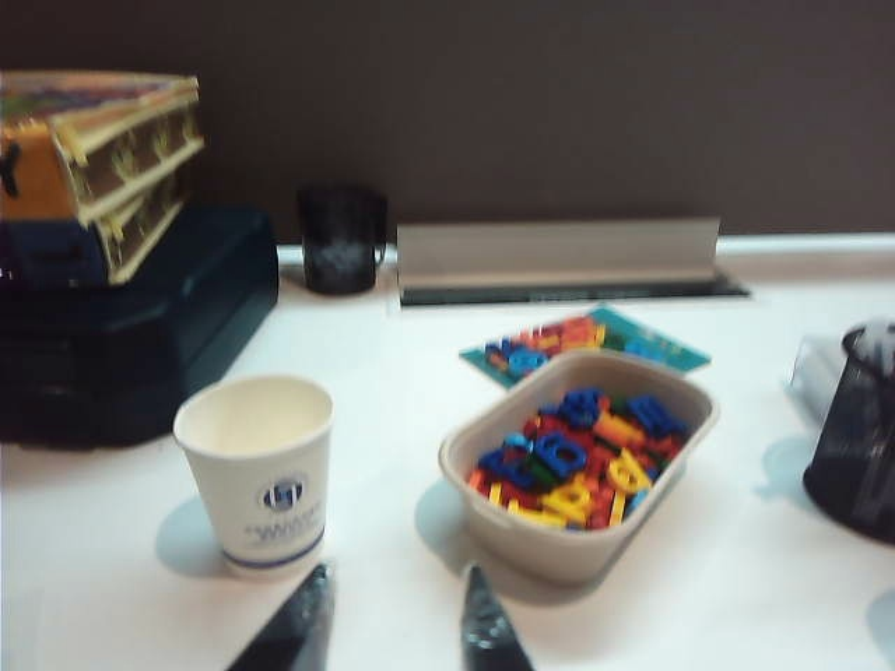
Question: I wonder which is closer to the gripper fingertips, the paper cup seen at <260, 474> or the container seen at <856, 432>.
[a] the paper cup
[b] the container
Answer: a

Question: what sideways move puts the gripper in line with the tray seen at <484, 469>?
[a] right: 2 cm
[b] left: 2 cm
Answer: a

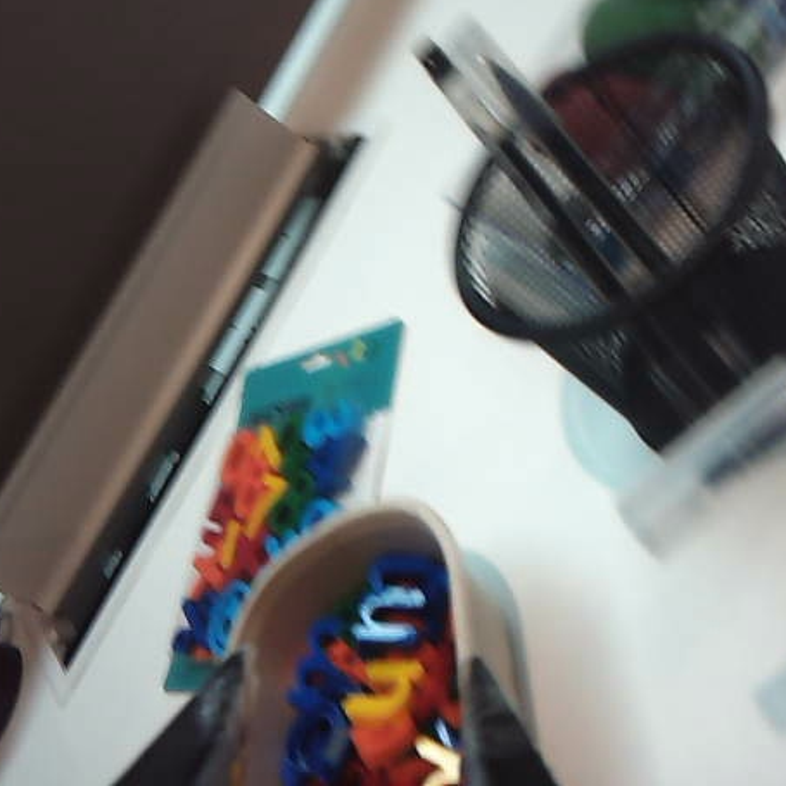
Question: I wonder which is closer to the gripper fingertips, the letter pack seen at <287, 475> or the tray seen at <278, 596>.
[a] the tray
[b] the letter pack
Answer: a

